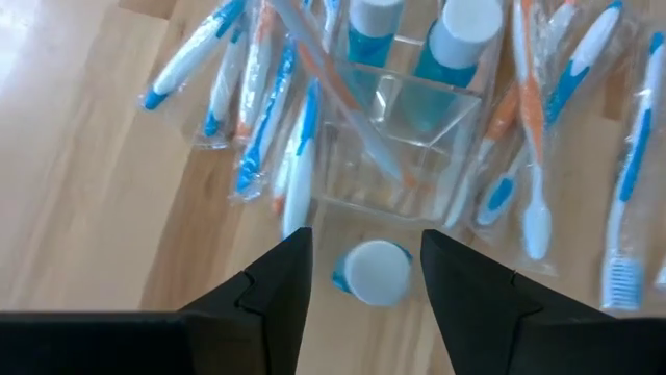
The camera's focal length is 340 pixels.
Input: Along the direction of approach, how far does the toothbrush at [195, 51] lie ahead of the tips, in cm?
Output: 12.8 centimetres in the pointing direction.
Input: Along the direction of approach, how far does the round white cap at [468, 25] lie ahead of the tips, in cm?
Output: 5.2 centimetres in the pointing direction.
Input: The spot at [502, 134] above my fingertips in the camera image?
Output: Yes.
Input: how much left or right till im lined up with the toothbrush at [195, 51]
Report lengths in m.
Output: Probably 0.098 metres left.
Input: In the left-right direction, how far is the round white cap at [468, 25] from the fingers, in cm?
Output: Estimate: 4.3 centimetres right.
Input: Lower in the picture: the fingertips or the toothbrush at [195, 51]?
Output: The fingertips are lower in the picture.
